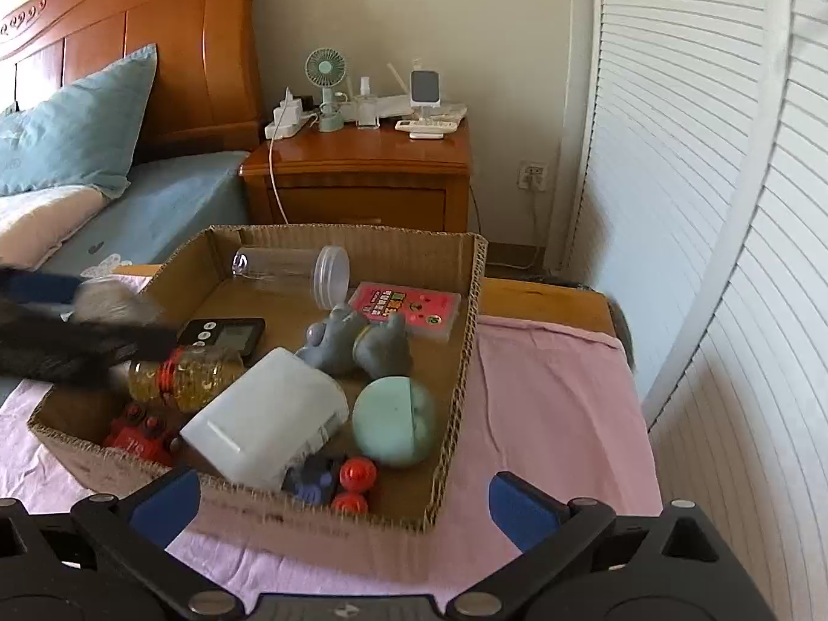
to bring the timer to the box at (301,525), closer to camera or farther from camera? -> closer
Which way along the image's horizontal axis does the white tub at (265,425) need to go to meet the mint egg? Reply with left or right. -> right
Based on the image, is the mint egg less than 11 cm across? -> yes
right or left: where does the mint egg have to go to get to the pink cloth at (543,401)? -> right
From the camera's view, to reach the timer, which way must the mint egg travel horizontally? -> left
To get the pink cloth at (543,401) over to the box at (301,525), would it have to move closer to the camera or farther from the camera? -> closer
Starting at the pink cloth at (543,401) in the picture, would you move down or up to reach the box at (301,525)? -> down
